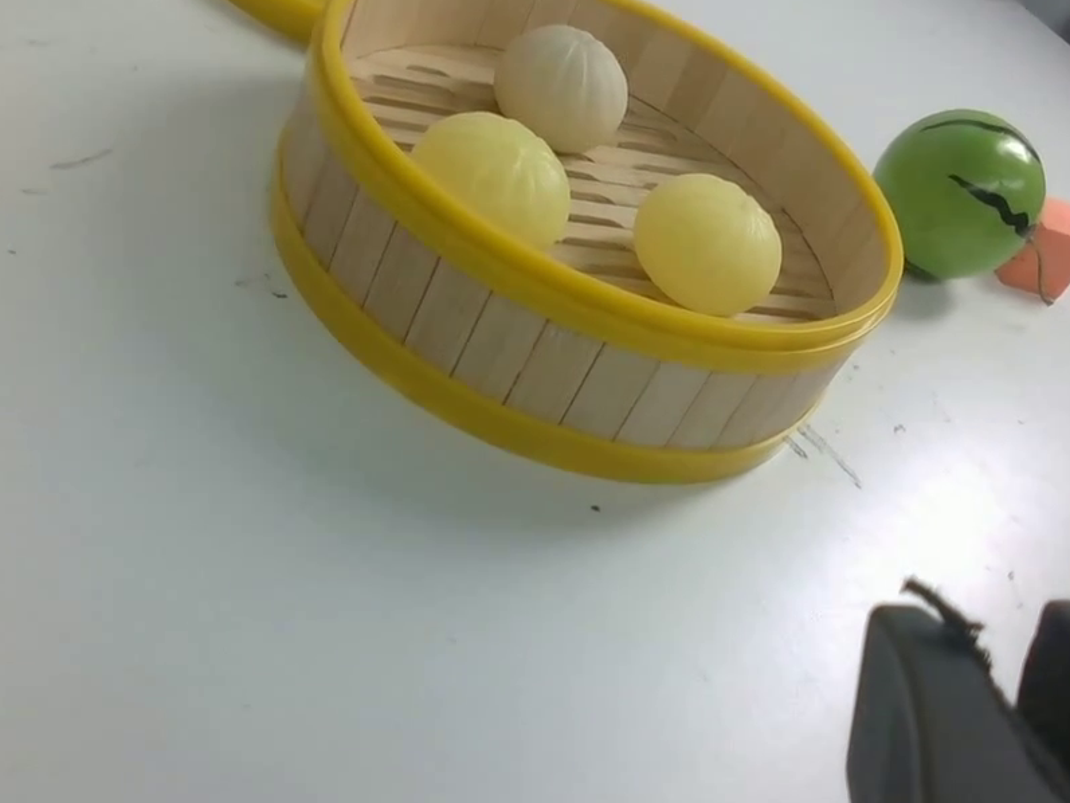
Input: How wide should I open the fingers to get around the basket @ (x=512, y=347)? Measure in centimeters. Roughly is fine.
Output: 19 cm wide.
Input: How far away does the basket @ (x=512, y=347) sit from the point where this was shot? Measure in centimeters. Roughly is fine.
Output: It's roughly 36 cm from the lens.
